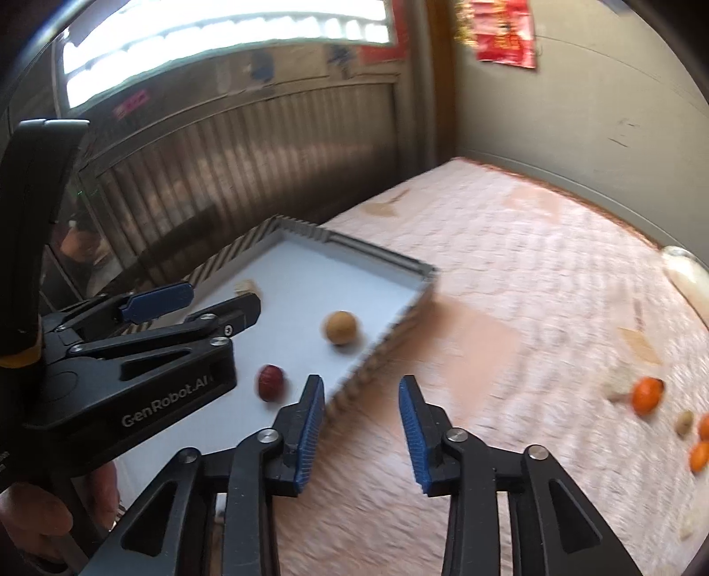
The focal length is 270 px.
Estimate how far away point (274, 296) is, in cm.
27.1
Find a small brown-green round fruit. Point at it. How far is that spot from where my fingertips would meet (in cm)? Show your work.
Where the fingertips would meet: at (358, 390), depth ≈ 12.9 cm
Small brown-green round fruit: at (340, 324), depth ≈ 20.5 cm
Forward = object depth - fingertip depth = 20.5 - 12.9 = 7.6 cm
Right of the fingertips ≈ -1.2 cm
Down from the fingertips ≈ -2.9 cm
Total distance = √(forward² + right² + down²) = √(7.6² + (-1.2)² + (-2.9)²) = 8.2 cm
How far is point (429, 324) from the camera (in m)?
0.23
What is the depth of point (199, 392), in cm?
7.7
